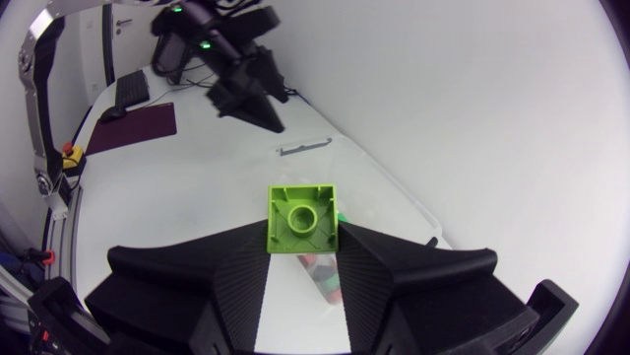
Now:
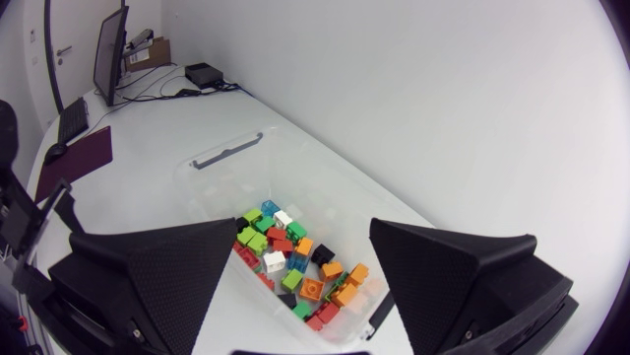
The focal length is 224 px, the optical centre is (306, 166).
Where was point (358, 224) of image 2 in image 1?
[392, 221]
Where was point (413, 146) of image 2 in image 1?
[443, 173]
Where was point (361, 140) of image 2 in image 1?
[401, 161]
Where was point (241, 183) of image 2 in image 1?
[306, 175]
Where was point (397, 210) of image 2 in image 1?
[424, 216]
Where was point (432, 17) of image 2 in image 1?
[475, 69]
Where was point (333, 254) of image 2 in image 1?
hidden
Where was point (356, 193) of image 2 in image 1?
[396, 197]
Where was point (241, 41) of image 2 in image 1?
[307, 53]
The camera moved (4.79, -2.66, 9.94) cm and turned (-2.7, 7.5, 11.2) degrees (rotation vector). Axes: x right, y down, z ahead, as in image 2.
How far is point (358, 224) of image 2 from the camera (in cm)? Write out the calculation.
Match in image 1: (392, 221)
Lens distortion: too large to triangulate
Depth by eye ~ 30.0 cm
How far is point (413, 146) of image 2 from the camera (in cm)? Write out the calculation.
Match in image 1: (443, 173)
Lens distortion: too large to triangulate
Depth by eye ~ 46.1 cm
